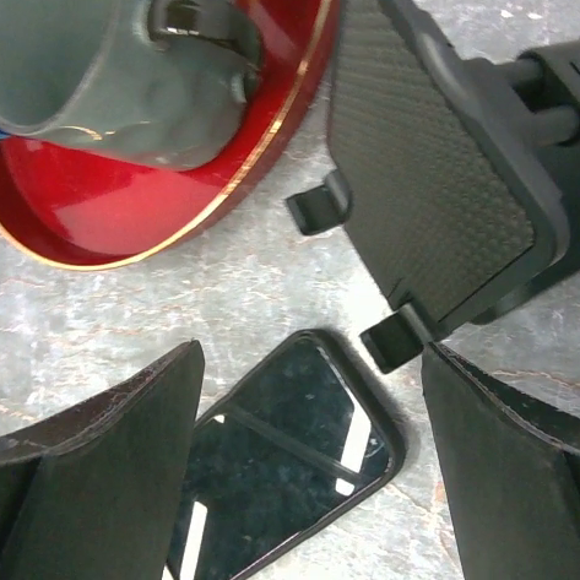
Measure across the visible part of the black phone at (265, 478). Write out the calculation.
Real size ~ 7.4 cm
Edges: (215, 405), (306, 537)
Size in pixels = sqrt((306 - 215)**2 + (537 - 405)**2) = 160 px
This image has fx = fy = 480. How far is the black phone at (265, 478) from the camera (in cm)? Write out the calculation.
Depth = focal length * real size / size in pixels = 480 * 7.4 / 160 = 22.2 cm
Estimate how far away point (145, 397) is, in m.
0.10
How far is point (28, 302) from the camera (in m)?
0.33
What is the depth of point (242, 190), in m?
0.23
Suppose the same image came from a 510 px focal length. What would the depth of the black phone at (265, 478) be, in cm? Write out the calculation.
Depth = focal length * real size / size in pixels = 510 * 7.4 / 160 = 23.6 cm
